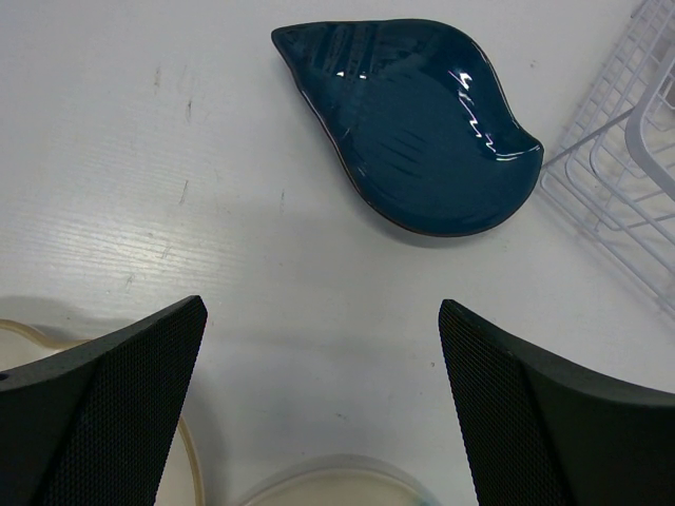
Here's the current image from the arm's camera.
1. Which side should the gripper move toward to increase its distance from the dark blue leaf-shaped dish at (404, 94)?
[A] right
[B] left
[B]
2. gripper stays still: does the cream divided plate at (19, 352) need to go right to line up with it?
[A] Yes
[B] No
[A]
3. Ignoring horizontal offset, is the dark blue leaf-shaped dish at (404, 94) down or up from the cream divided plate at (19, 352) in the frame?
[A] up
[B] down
[A]
